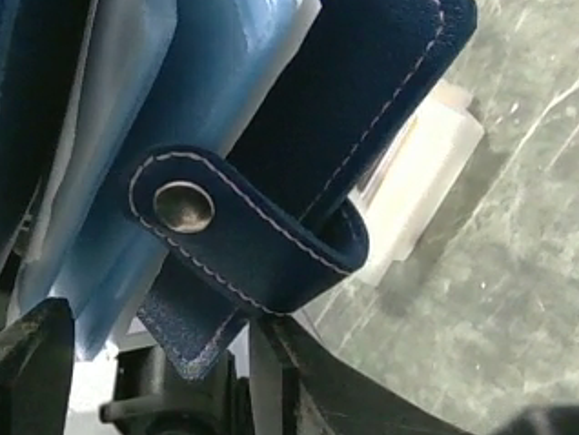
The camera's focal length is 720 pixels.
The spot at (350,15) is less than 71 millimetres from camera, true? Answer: nope
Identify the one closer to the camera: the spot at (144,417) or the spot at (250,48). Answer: the spot at (250,48)
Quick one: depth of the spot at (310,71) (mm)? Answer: 116 millimetres
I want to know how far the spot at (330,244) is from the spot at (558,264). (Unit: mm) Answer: 256 millimetres
